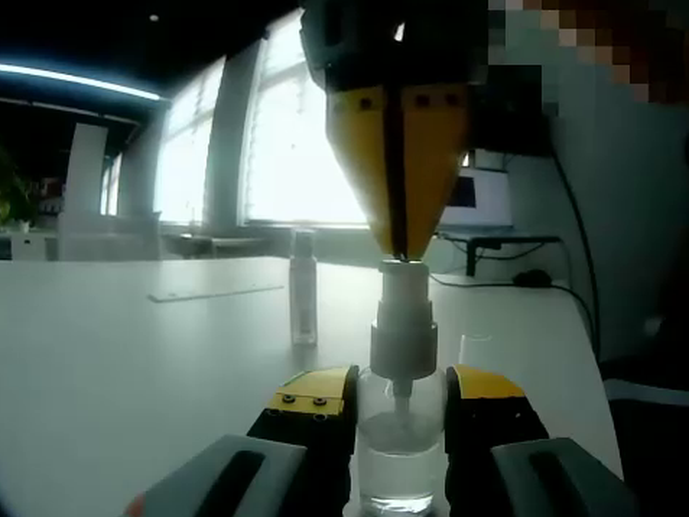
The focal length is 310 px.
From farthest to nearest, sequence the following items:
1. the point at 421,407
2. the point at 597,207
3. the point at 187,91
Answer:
the point at 187,91 → the point at 597,207 → the point at 421,407

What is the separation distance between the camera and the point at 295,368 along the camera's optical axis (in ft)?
0.83

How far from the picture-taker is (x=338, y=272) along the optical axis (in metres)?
0.91

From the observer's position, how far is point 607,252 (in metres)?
0.83

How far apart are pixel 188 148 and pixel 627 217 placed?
12.254ft

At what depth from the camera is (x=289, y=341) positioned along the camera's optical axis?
324mm

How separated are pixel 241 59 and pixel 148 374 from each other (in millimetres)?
3128

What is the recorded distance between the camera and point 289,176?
2.00m

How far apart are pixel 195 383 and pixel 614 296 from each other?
127.8cm

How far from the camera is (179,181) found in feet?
10.04

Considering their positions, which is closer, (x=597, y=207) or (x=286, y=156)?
(x=597, y=207)

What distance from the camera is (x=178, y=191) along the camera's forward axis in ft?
10.07

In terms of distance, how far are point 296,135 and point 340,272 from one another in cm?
139.7

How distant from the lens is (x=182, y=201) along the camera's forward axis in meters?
2.99

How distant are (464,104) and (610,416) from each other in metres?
0.21

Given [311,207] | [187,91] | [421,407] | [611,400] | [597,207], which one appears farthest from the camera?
[187,91]

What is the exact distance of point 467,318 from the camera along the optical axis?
41.1 centimetres

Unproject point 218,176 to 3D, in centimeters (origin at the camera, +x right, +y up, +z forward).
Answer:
(-114.1, 70.1, 252.7)

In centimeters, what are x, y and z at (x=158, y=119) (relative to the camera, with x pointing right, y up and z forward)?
(-283.4, 194.8, 359.8)

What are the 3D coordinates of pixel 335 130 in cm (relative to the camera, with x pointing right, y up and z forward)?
(-0.4, 4.1, 9.4)

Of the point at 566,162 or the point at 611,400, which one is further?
the point at 566,162

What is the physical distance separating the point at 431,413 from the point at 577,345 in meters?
0.28
